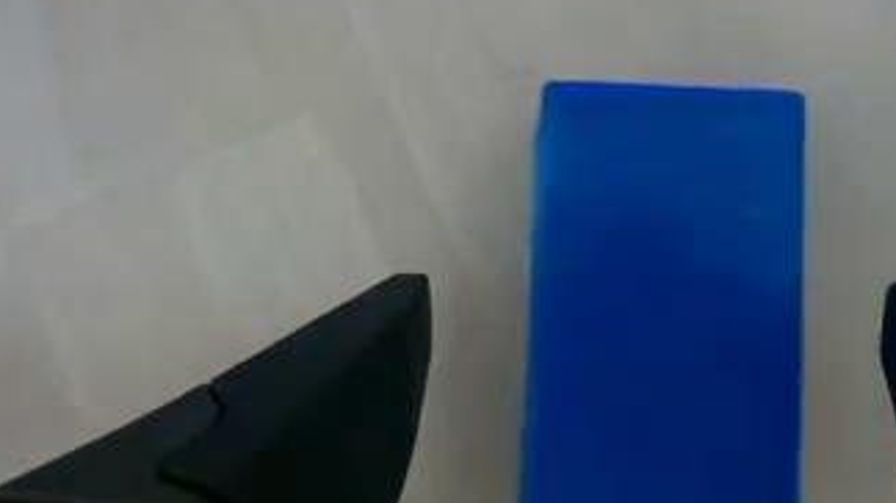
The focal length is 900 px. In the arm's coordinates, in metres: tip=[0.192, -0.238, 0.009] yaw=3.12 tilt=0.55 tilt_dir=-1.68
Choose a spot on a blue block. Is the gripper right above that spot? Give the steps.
Blue block: pixel (670, 333)
Spot straight below the gripper: (649, 317)
Offset right in the image: about 0.002 m
Offset up in the image: about -0.002 m
Image right, in the arm's axes = (cos(yaw), sin(yaw)) = (cos(3.12), sin(3.12)) = (-1.000, 0.022)
Image up, in the arm's axes = (-sin(yaw), cos(yaw)) = (-0.022, -1.000)
Move = offset right * image right + offset up * image up = 0.002 * (-1.000, 0.022) + (-0.002) * (-0.022, -1.000) = (-0.002, 0.002) m
Goal = tip + move = (0.192, -0.238) + (-0.002, 0.002) = (0.190, -0.236) m
Distance to move = sqrt((-0.002)^2 + 0.002^2) = 0.003 m
Lined up (within 0.02 m)? 0.003 < 0.02, so yes
